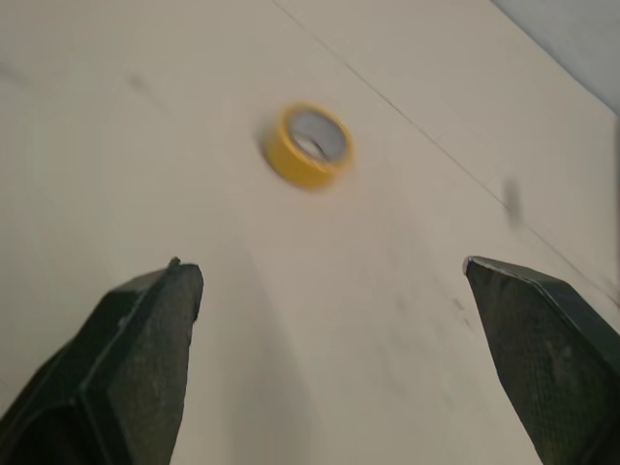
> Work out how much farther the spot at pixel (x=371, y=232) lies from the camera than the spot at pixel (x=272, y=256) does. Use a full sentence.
Compared with the spot at pixel (x=272, y=256), the spot at pixel (x=371, y=232) is farther from the lens by 36 millimeters.
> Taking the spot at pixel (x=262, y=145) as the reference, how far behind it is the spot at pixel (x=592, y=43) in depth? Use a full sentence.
The distance from the camera to the spot at pixel (x=592, y=43) minus the distance to the spot at pixel (x=262, y=145) comes out to 303 millimeters.
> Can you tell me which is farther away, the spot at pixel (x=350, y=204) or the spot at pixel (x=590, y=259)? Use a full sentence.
Comparing how far the spot at pixel (x=350, y=204) and the spot at pixel (x=590, y=259) are from the camera, the farther is the spot at pixel (x=590, y=259).
